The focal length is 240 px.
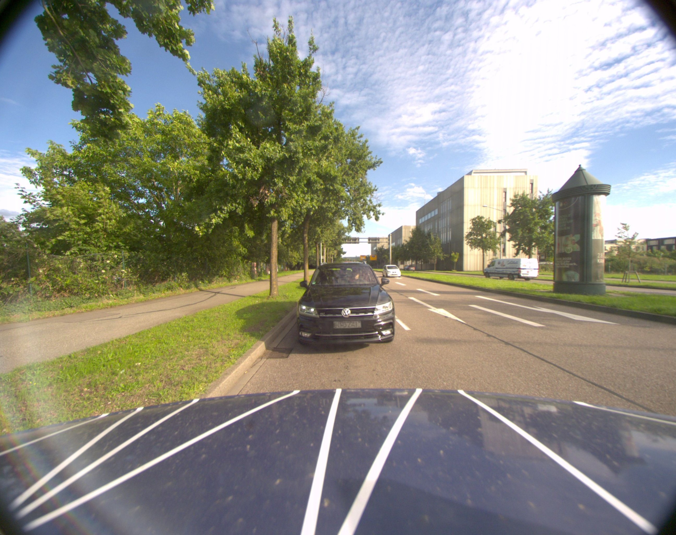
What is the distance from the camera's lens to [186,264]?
41.9ft

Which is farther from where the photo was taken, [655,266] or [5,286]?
[655,266]

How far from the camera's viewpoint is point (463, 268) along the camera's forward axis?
192 ft

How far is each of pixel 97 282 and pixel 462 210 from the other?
66048 millimetres

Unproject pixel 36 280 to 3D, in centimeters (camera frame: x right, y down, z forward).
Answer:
(-828, 27, 648)

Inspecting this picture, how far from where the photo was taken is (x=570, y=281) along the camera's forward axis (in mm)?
9731

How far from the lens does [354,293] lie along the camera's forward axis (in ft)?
16.1

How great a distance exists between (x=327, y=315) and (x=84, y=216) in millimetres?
11519

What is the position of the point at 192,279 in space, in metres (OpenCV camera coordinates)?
(-8.22, 0.51, 13.25)

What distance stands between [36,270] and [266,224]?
24.5 ft

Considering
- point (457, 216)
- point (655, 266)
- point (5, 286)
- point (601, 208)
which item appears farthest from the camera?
point (457, 216)

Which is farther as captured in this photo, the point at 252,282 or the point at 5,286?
the point at 252,282

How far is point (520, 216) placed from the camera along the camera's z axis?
91.7ft

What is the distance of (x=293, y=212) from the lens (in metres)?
10.2

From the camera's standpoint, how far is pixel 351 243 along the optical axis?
45.2 metres

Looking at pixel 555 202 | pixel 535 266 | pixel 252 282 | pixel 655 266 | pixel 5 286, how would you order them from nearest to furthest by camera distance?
1. pixel 5 286
2. pixel 555 202
3. pixel 252 282
4. pixel 535 266
5. pixel 655 266

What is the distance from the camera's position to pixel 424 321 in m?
6.80

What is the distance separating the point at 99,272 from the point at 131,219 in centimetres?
445

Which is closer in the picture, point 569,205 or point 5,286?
point 5,286

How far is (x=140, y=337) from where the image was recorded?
528cm

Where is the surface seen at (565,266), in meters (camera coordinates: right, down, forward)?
(9.41, -0.17, 9.90)

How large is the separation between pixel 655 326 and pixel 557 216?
6258 mm

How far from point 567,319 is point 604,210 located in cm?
612
